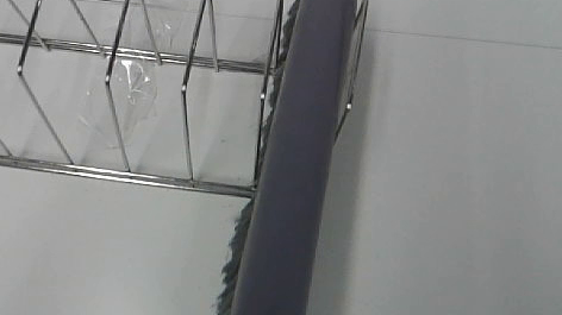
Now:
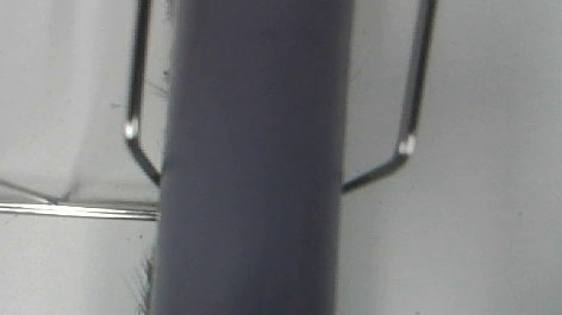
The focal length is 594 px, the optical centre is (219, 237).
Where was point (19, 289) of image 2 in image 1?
[164, 226]
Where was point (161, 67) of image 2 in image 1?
[249, 125]
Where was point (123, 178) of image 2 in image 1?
[224, 176]
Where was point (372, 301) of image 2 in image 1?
[352, 247]
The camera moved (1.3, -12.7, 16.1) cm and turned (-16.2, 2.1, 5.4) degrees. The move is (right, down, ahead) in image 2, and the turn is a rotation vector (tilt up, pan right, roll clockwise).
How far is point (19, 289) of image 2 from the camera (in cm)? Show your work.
In image 1: (164, 226)
Lens distortion: small
Corrected for the turn = (164, 226) rotated by (16.2, -2.1, -5.4) degrees = (130, 59)
Parallax in y = 59 − 289 = -230 px
Pixels from centre = 59 − 237 = -178 px
Depth = (focal length × move down − pixels from centre × move ahead) / parallax = (594 × (-12.7) − (-178) × 16.1) / (-230) = (-7543.8 − (-2865.8)) / (-230) = -4678 / (-230) = 20.3 cm
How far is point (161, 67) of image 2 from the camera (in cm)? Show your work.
In image 1: (249, 125)
Lens distortion: small
Corrected for the turn = (249, 125) rotated by (16.2, -2.1, -5.4) degrees = (209, -65)
Parallax in y = -65 − 67 = -132 px
Pixels from centre = -65 − 237 = -302 px
Depth = (focal length × move down − pixels from centre × move ahead) / parallax = (594 × (-12.7) − (-302) × 16.1) / (-132) = (-7543.8 − (-4862.2)) / (-132) = -2681.6 / (-132) = 20.3 cm
